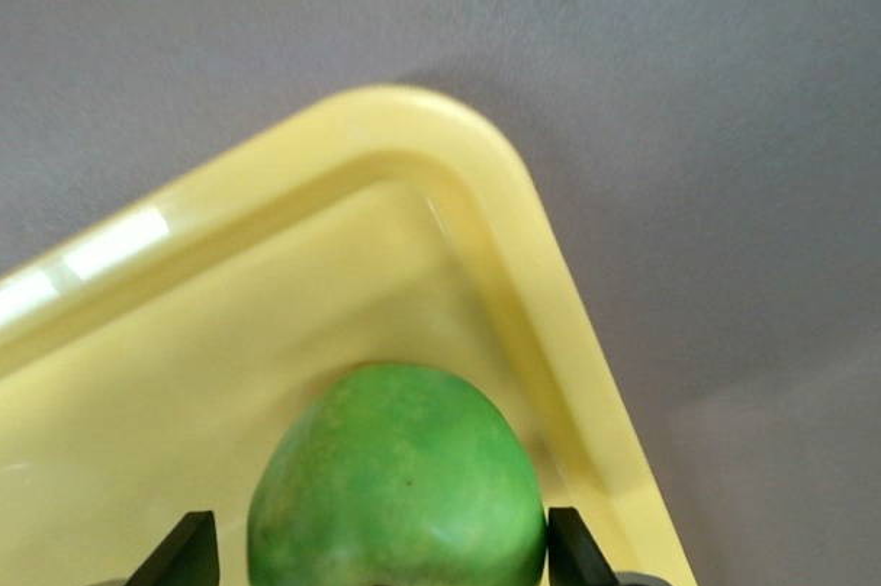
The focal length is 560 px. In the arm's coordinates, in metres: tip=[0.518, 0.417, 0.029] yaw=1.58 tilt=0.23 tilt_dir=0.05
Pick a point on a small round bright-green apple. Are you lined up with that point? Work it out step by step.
Small round bright-green apple: at (398, 515)
Spot straight below the gripper: (382, 519)
Error right in the image ≈ 0.005 m
Error up in the image ≈ 0.027 m
Image right, in the arm's axes = (cos(yaw), sin(yaw)) = (cos(1.58), sin(1.58)) = (-0.009, 1.000)
Image up, in the arm's axes = (-sin(yaw), cos(yaw)) = (-1.000, -0.009)
Move = error right × image right + error up × image up = 0.005 × (-0.009, 1.000) + 0.027 × (-1.000, -0.009) = (-0.027, 0.005) m
Goal = tip + move = (0.518, 0.417) + (-0.027, 0.005) = (0.491, 0.422) m
Distance to move = √((-0.027)² + 0.005²) = 0.027 m
Lined up (within 0.02 m)? 0.027 ≥ 0.02, so no
